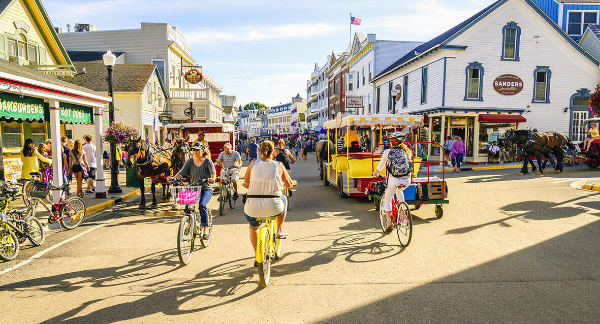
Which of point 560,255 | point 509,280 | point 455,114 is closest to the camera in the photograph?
point 509,280

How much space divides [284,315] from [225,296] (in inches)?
35.3

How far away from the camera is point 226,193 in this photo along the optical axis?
33.1 ft

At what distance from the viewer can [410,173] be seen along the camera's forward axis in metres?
6.80

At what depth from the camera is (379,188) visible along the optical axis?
8719 millimetres

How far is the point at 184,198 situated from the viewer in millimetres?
5766

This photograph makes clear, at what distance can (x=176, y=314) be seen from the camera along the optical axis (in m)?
4.17

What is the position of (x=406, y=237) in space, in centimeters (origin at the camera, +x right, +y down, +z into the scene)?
(185, 132, 654)

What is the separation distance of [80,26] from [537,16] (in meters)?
39.6

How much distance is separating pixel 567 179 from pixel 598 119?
7.87 metres

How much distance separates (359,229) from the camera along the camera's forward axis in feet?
26.0

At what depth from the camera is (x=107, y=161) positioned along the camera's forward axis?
21844 mm

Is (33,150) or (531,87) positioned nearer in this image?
(33,150)

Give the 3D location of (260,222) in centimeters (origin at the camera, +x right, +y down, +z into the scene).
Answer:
(-54, 82, 509)

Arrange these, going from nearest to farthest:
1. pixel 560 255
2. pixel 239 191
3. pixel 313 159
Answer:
pixel 560 255
pixel 239 191
pixel 313 159

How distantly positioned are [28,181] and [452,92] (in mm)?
21457

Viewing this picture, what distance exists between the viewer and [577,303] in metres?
4.34

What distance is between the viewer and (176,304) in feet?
14.4

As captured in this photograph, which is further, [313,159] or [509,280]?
[313,159]

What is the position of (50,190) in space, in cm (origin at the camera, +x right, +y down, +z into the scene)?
(-532, 60, 800)

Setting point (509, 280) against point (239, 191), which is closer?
point (509, 280)

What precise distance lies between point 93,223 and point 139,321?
5.61m

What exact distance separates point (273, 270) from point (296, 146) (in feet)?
86.3
